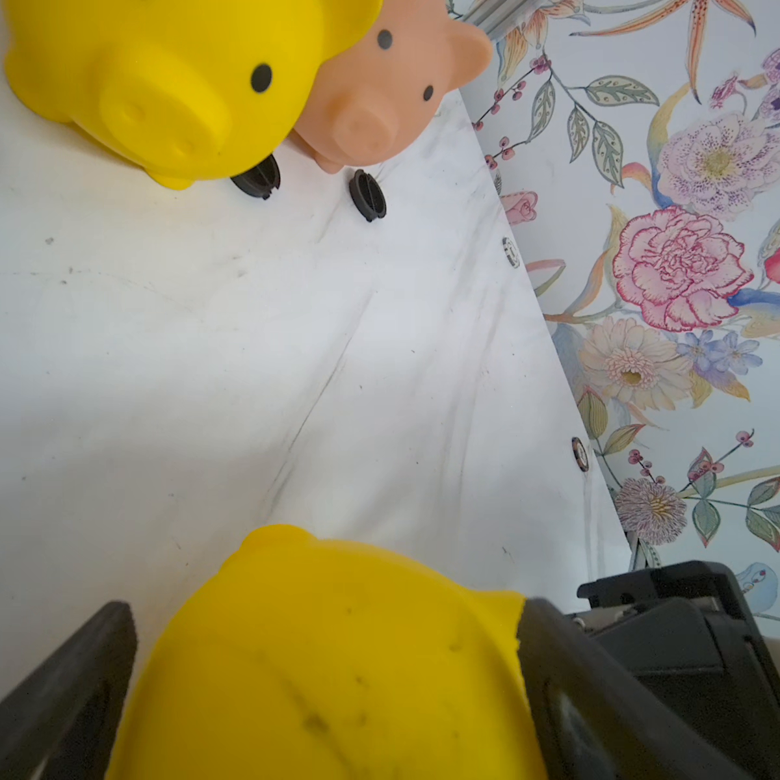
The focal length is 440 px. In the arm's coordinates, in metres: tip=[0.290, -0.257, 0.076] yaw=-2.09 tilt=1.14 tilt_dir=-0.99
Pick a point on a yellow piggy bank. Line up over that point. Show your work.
Yellow piggy bank: at (183, 82)
Where the gripper would land: (327, 627)
Offset right in the picture ≈ -0.053 m
Offset up in the picture ≈ 0.125 m
Picture right, in the arm's axes = (cos(yaw), sin(yaw)) = (cos(-2.09), sin(-2.09)) = (-0.496, -0.868)
Picture up, in the arm's axes = (-sin(yaw), cos(yaw)) = (0.868, -0.496)
Move = offset right × picture right + offset up × picture up = -0.053 × (-0.496, -0.868) + 0.125 × (0.868, -0.496) = (0.135, -0.016) m
Target = tip + move = (0.290, -0.257) + (0.135, -0.016) = (0.425, -0.273) m
Distance to move = √(0.135² + (-0.016)²) = 0.136 m
Lined up to begin with (within 0.02 m)? 0.136 ≥ 0.02, so no
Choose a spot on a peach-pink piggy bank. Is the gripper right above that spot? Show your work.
Peach-pink piggy bank: at (374, 101)
Where the gripper would land: (327, 627)
Offset right in the picture ≈ 0.034 m
Offset up in the picture ≈ 0.214 m
Picture right, in the arm's axes = (cos(yaw), sin(yaw)) = (cos(-2.09), sin(-2.09)) = (-0.496, -0.868)
Picture up, in the arm's axes = (-sin(yaw), cos(yaw)) = (0.868, -0.496)
Move = offset right × picture right + offset up × picture up = 0.034 × (-0.496, -0.868) + 0.214 × (0.868, -0.496) = (0.169, -0.136) m
Target = tip + move = (0.290, -0.257) + (0.169, -0.136) = (0.459, -0.393) m
Distance to move = √(0.169² + (-0.136)²) = 0.217 m
Lined up (within 0.02 m)? 0.217 ≥ 0.02, so no
